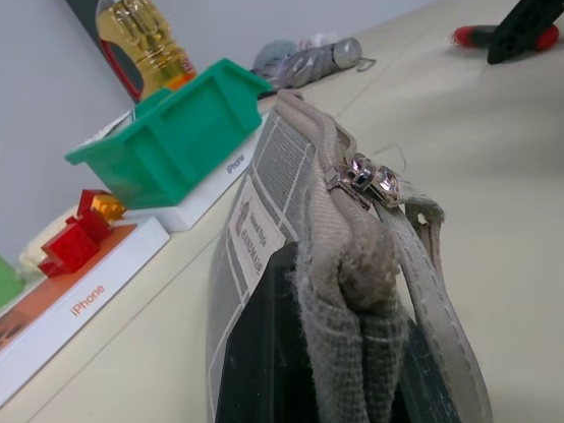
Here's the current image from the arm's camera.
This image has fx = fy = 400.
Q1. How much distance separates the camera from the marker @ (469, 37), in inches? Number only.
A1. 15

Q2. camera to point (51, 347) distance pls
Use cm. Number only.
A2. 28

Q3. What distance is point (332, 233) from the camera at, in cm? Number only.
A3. 6

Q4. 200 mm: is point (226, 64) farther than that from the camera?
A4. Yes.

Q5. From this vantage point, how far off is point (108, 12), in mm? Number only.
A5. 542

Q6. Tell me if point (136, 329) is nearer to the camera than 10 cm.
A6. No.

